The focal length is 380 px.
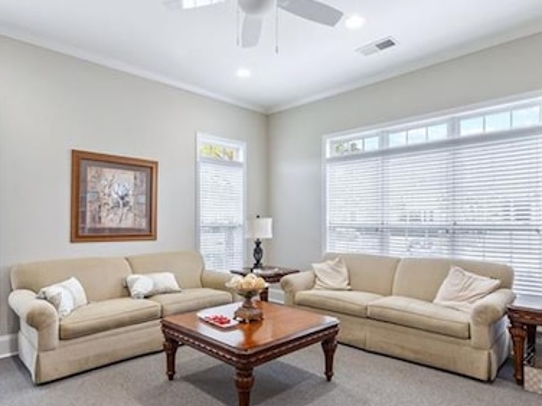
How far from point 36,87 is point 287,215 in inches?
145

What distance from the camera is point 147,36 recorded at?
13.1ft

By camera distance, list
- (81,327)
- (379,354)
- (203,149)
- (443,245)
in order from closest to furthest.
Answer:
1. (81,327)
2. (379,354)
3. (443,245)
4. (203,149)

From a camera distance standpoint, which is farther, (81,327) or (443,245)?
(443,245)

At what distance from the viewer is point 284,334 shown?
8.93 ft

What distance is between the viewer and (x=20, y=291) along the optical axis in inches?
137

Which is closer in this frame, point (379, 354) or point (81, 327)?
point (81, 327)

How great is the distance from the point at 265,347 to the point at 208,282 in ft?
7.97

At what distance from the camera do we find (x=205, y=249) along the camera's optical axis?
545cm

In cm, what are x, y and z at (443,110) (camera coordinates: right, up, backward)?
(194, 104, -446)

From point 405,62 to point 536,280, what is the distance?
277 cm

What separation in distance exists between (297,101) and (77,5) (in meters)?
3.35

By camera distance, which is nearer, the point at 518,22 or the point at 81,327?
the point at 81,327

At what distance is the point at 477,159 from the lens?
4.21 meters

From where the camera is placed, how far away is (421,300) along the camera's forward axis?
13.3 feet

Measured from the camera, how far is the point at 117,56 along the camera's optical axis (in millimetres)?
4476

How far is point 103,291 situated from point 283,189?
10.4 feet

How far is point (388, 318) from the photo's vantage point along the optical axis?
3.61 meters

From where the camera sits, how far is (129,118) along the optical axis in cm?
471

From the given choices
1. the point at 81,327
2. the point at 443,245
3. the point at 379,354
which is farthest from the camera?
the point at 443,245

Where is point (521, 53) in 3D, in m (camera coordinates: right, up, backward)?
(2.46, 1.46, -3.95)

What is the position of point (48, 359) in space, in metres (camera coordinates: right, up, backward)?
(-1.80, -1.27, -2.96)

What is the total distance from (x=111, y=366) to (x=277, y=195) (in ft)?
12.0
